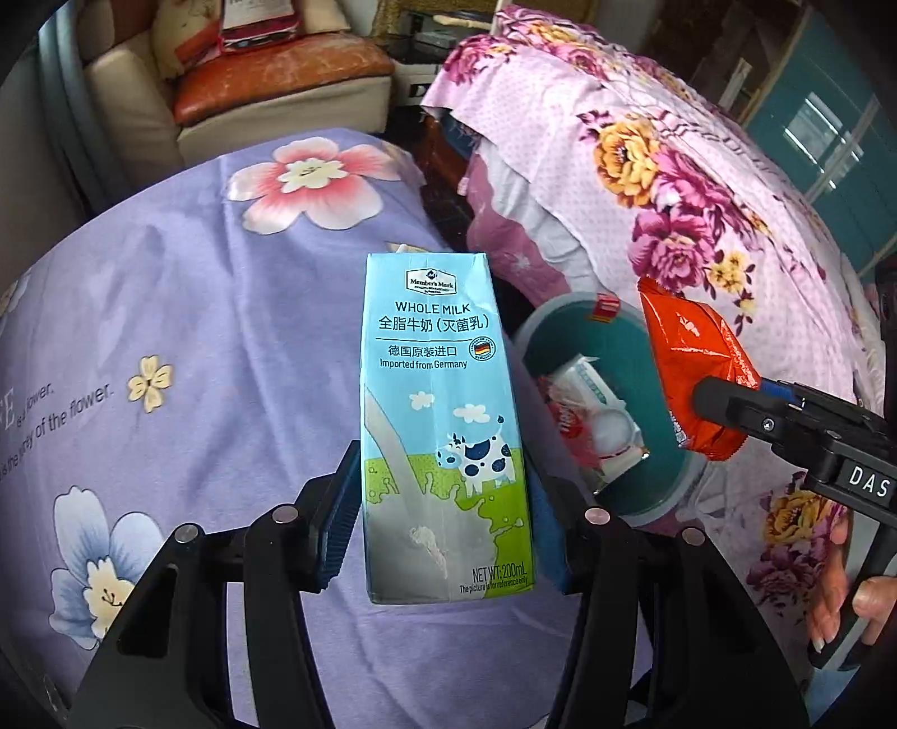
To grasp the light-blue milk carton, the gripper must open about 4.3 cm.
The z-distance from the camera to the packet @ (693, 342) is 11.2 cm.
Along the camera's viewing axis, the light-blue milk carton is 8.2 cm out.
